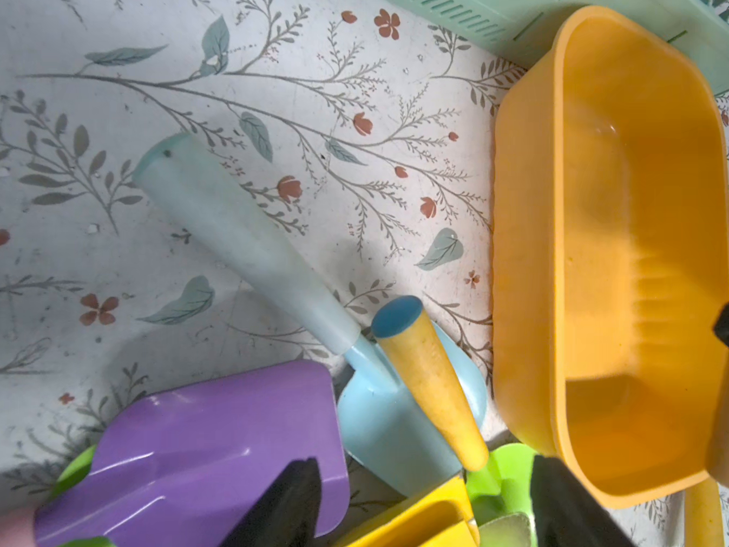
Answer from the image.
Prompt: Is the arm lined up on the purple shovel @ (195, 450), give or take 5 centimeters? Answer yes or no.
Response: No.

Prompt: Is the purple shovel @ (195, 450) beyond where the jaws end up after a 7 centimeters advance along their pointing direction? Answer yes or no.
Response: No.

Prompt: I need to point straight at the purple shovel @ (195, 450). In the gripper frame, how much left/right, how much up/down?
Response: Left: 8.3 centimeters, down: 2.8 centimeters.

